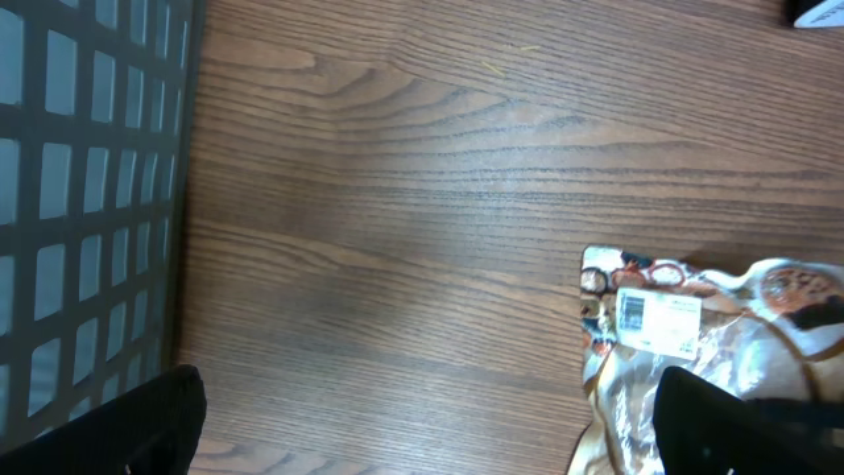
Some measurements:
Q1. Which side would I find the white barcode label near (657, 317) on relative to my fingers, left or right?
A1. Right.

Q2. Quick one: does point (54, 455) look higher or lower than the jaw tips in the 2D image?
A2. Lower.

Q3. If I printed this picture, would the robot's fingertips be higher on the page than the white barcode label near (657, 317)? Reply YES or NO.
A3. NO.

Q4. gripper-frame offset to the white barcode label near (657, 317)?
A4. 17.0 cm to the right, 11.5 cm down, 18.3 cm forward.

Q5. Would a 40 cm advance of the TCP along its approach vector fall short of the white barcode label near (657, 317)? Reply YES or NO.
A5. NO.

